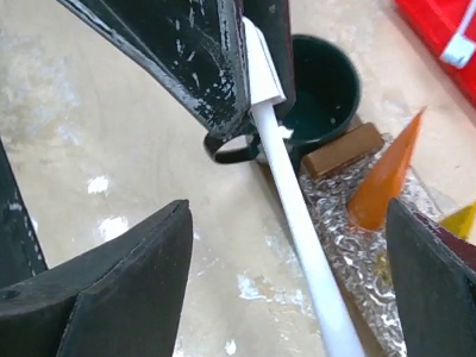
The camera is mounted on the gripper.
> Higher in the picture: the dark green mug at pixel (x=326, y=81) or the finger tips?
The dark green mug at pixel (x=326, y=81).
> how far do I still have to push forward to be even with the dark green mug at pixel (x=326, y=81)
20.4 cm.
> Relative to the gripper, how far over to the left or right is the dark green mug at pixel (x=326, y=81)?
Right: 2.8 cm.
